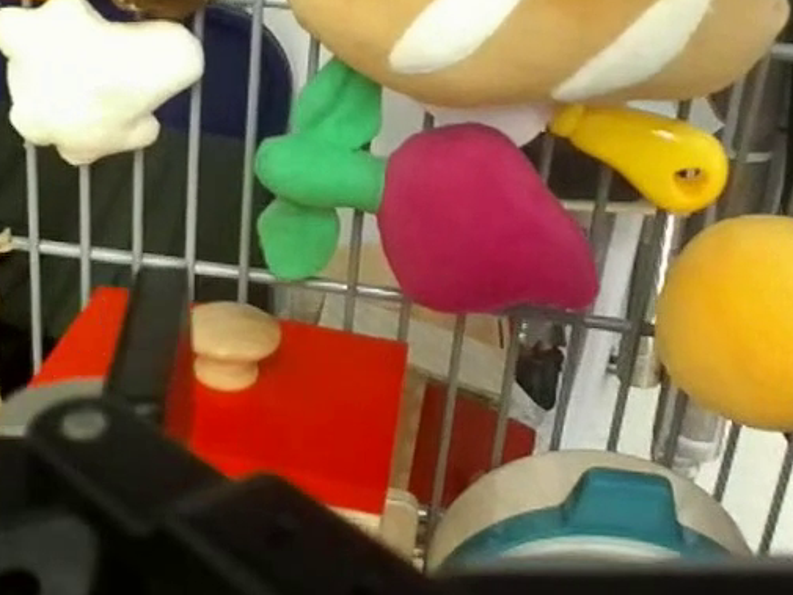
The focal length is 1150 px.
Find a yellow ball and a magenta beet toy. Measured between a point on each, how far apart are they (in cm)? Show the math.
Yellow ball: pixel (751, 321), depth ≈ 33.8 cm
Magenta beet toy: pixel (482, 219), depth ≈ 35.0 cm
Offset in the image plane ≈ 8.2 cm
Depth offset = 35.0 − 33.8 = 1.2 cm
Straight-line distance = √(offset in the image plane² + depth offset²) = √(8.2² + 1.2²) = 8.3 cm
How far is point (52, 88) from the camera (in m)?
0.37
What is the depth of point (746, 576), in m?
0.10
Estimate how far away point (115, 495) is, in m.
0.10
